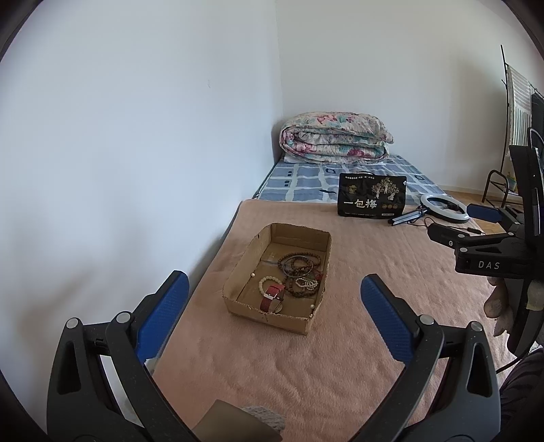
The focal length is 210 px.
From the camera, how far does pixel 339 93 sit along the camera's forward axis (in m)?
1.43

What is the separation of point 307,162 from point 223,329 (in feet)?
3.73

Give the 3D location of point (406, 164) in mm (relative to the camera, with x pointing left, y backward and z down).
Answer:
(-976, -1277, -369)

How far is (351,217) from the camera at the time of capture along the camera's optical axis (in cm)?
67.4

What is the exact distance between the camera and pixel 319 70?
1367mm

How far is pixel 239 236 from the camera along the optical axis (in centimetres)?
61.5

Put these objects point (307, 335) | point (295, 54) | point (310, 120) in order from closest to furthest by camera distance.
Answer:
point (307, 335) → point (310, 120) → point (295, 54)

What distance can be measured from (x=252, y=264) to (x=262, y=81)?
95.8 cm

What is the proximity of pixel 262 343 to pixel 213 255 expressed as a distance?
0.31 metres

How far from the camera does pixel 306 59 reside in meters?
1.33

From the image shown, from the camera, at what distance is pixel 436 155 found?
1463 mm

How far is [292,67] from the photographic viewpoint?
1.39 m

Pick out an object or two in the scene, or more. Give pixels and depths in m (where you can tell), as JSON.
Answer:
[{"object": "pale bead bracelet", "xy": [267, 280]}, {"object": "dark bangle", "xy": [298, 262]}, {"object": "shallow cardboard box", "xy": [247, 255], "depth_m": 0.458}, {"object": "red-strap watch", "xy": [272, 295], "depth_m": 0.345}]

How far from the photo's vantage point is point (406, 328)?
0.215 feet

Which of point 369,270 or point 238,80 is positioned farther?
point 238,80

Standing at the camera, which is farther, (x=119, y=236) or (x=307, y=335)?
(x=307, y=335)

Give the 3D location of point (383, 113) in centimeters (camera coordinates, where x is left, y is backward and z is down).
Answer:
(-92.3, -142.5, -85.2)

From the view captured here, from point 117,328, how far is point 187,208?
409 mm
